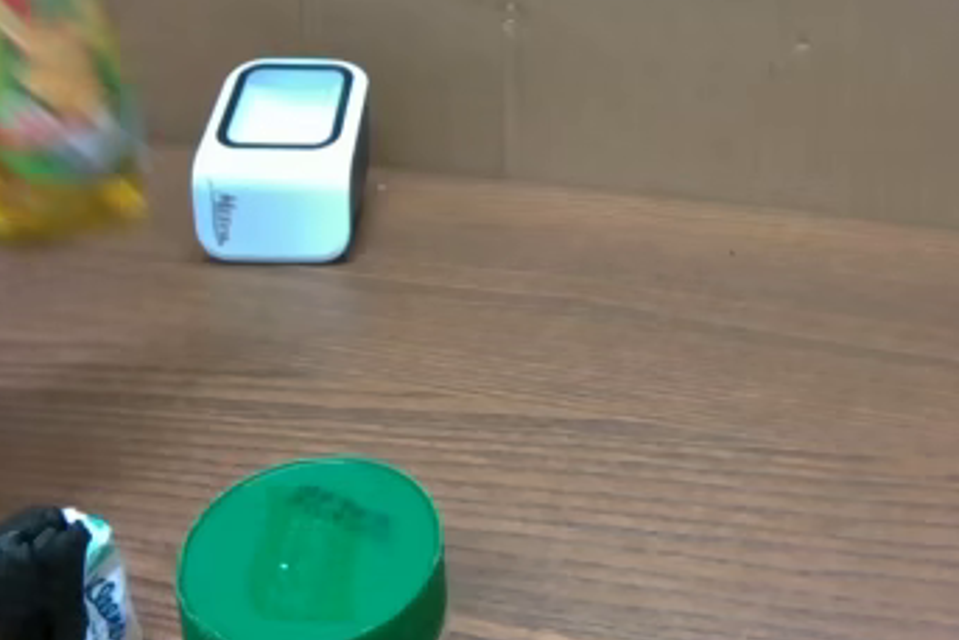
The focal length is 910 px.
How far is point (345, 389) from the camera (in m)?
0.424
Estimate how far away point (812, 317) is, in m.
0.497
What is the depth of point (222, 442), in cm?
38.7
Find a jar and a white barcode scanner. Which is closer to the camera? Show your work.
Jar: pixel (308, 574), depth ≈ 21.4 cm
White barcode scanner: pixel (283, 143), depth ≈ 52.6 cm
Comparison: 21.4 < 52.6
Answer: jar
